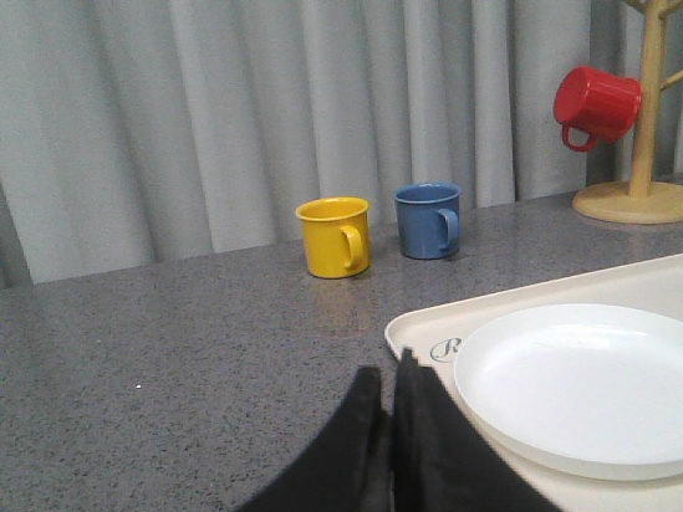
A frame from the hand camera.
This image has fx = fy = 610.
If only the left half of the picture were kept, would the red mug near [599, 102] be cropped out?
Yes
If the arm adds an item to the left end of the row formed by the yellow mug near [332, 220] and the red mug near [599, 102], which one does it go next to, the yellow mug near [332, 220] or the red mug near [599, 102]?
The yellow mug
